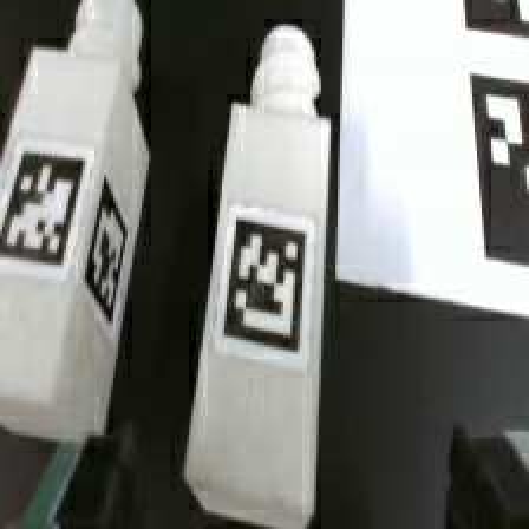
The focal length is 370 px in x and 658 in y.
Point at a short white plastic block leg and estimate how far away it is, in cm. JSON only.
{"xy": [251, 449], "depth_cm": 8.7}
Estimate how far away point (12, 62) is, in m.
0.160
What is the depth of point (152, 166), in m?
0.144
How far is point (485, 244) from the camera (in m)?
0.133
